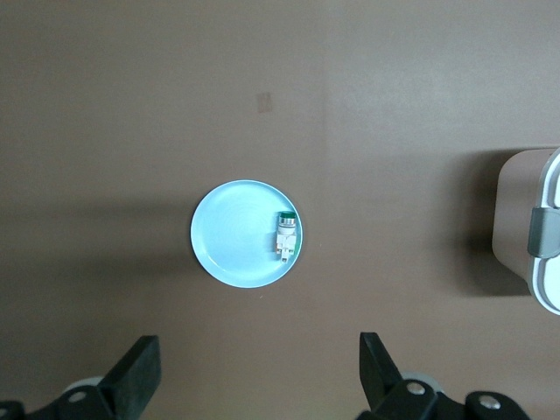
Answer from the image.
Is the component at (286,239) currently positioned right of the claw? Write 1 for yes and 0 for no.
1
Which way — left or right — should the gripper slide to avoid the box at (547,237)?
left
